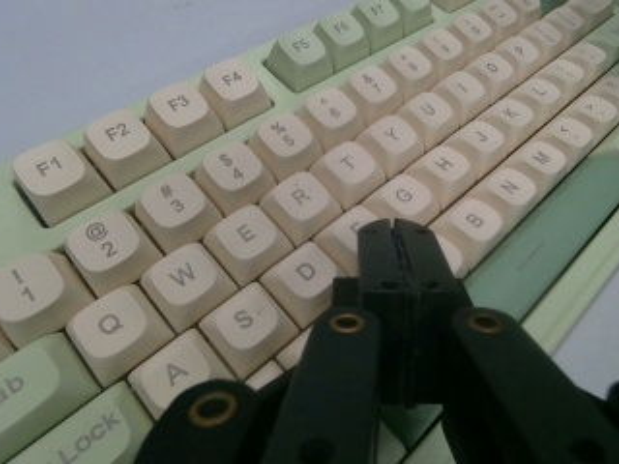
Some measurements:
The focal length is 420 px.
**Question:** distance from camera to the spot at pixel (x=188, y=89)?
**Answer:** 0.131 meters or so.

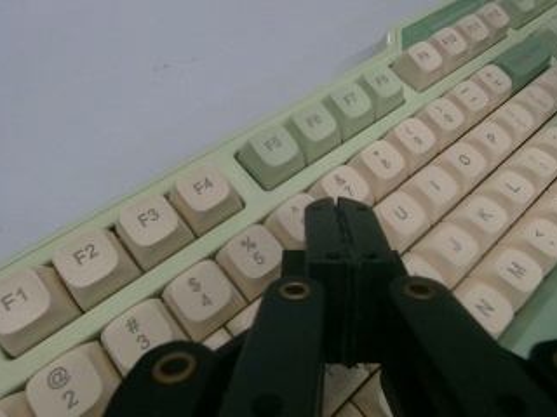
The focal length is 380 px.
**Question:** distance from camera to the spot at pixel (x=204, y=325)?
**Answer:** 0.103 meters or so.

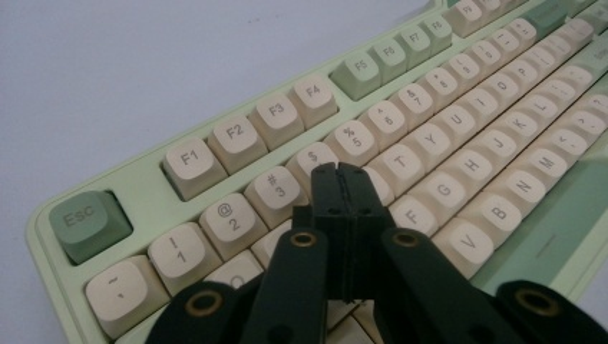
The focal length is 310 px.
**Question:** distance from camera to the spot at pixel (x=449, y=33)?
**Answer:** 0.164 meters or so.

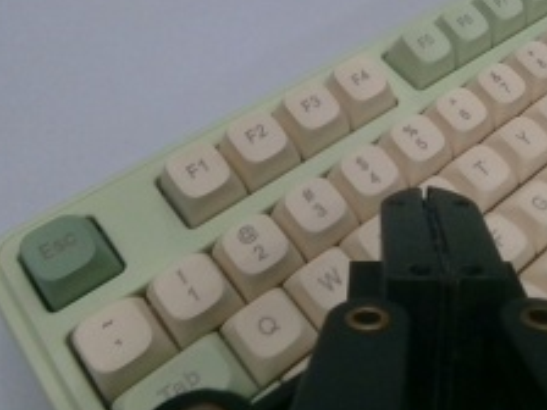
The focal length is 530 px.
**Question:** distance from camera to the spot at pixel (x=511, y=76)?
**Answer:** 0.163 meters or so.

